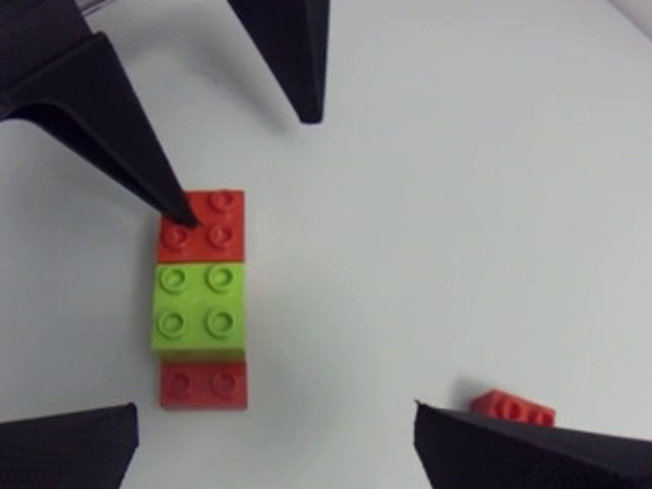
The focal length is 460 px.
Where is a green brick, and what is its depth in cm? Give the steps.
Position in the image: (200, 290)
Endpoints: (198, 264), (198, 359)
Size in pixels = 359 − 264 = 95 px
Physical size ≈ 3.2 cm
Depth = focal length × physical size / size in pixels = 460 × 3.2 / 95 = 15.5 cm
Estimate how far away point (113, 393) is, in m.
0.17
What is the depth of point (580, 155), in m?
0.24
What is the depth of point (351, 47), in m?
0.26
